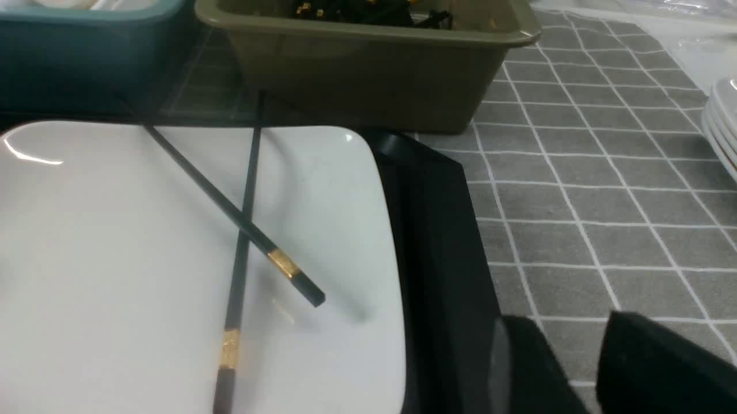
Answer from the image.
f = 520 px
Query: Estimate the camera's range to pixel 603,356. [cm] Round it. Spell it out.
Result: eleven centimetres
Query: From the camera's point of view, how much farther is pixel 530,280 than pixel 460,393? [cm] Round it. Spell it out.
Result: eight centimetres
Query: Can you estimate how far pixel 718,140 is from pixel 589,388? [cm] Round it. Spell it out.
Result: twenty-three centimetres
